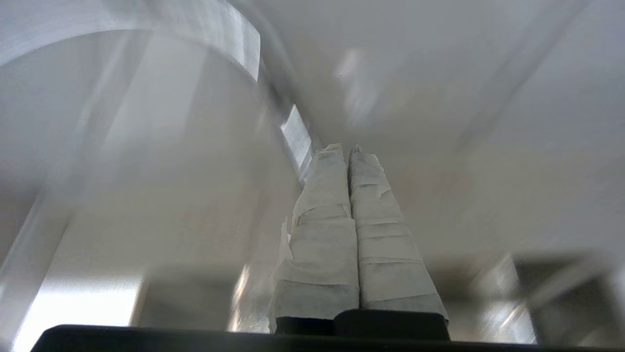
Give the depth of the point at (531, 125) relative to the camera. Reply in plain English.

Maybe 29.0 cm.

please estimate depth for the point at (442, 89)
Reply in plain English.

Looks like 26.0 cm.

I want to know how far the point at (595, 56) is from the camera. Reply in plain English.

22.9 cm.

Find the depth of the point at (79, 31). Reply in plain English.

Looks like 22.4 cm.

